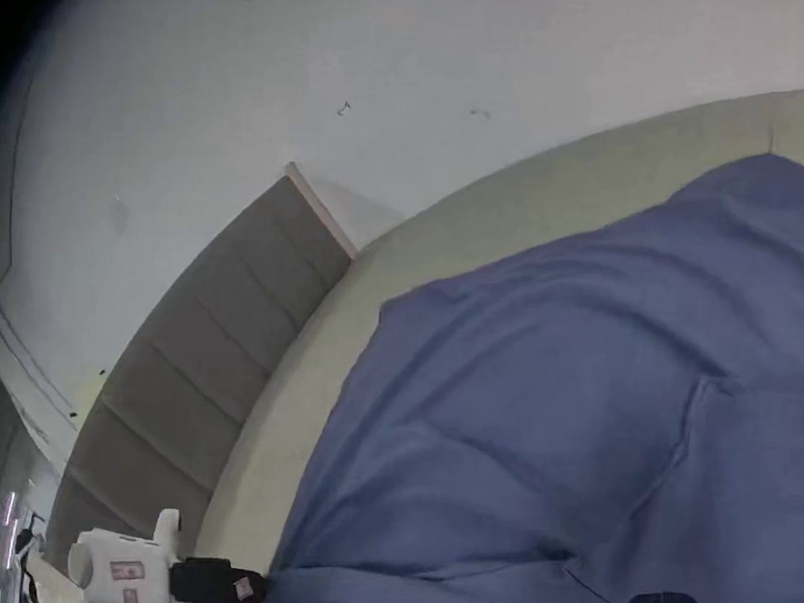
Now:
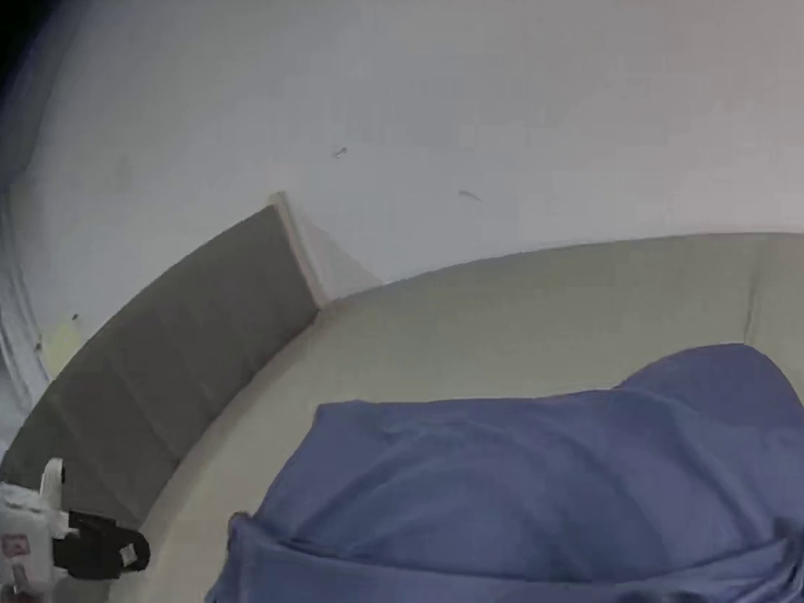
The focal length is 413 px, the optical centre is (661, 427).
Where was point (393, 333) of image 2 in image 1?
[436, 239]
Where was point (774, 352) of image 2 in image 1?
[800, 165]
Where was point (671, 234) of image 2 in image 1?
[682, 107]
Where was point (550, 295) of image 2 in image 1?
[581, 170]
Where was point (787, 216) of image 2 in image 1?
[790, 75]
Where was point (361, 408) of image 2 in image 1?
[423, 293]
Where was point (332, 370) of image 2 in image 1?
[383, 285]
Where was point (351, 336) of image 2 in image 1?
[394, 258]
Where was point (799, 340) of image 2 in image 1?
out of view
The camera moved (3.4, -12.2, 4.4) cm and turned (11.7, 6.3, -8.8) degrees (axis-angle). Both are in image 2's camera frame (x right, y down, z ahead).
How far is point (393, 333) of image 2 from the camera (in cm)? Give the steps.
In image 1: (436, 239)
Lens distortion: too large to triangulate
Estimated depth: about 65.8 cm
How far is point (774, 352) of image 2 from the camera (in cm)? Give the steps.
In image 1: (800, 165)
Lens distortion: too large to triangulate
Estimated depth: about 47.6 cm
